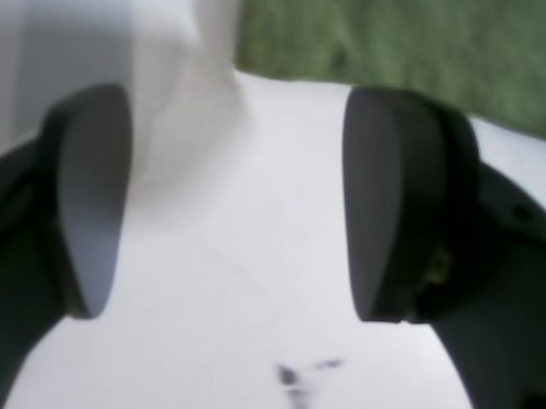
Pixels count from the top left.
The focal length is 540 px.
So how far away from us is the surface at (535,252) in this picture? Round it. 7 cm.
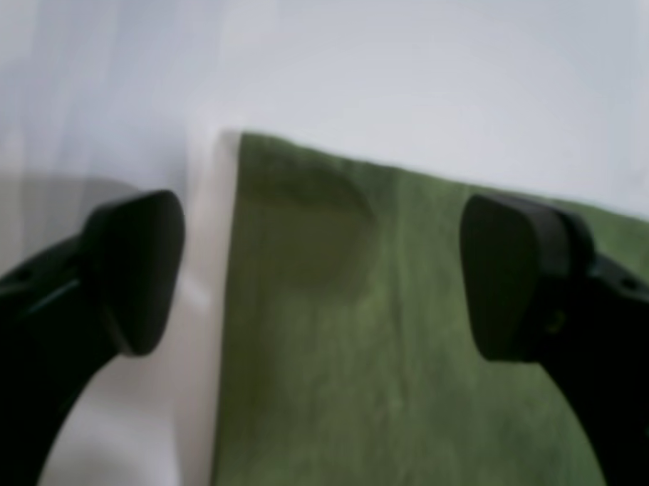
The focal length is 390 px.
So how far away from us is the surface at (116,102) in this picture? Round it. 13 cm.
